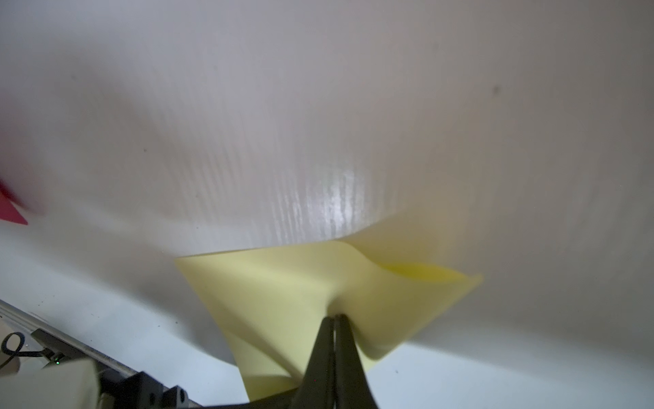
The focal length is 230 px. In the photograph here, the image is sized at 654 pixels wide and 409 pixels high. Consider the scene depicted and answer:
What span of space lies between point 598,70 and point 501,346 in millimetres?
75

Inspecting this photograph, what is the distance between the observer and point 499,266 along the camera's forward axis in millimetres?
62

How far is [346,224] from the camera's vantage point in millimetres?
71

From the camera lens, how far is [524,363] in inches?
2.94

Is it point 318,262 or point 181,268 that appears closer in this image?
point 318,262

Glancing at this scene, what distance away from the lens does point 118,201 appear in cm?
10.4

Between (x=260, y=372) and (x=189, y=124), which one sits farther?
(x=260, y=372)

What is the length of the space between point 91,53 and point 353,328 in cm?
12.5

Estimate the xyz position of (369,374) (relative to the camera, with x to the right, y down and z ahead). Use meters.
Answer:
(0.018, 0.073, 0.104)

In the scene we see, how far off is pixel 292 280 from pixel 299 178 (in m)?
0.04

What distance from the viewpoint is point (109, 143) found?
8.7 cm

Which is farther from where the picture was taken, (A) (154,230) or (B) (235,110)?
(A) (154,230)

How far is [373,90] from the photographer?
5.2cm

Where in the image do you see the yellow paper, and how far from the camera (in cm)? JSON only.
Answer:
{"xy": [283, 283], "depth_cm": 9.5}

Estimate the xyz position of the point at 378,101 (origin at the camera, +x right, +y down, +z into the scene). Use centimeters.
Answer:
(1.1, -2.1, 5.3)

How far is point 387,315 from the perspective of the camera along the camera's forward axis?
0.272ft

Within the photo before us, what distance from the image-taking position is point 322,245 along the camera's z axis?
0.254 feet

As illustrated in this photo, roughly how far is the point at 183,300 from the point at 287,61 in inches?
5.52

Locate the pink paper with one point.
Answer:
(10, 209)
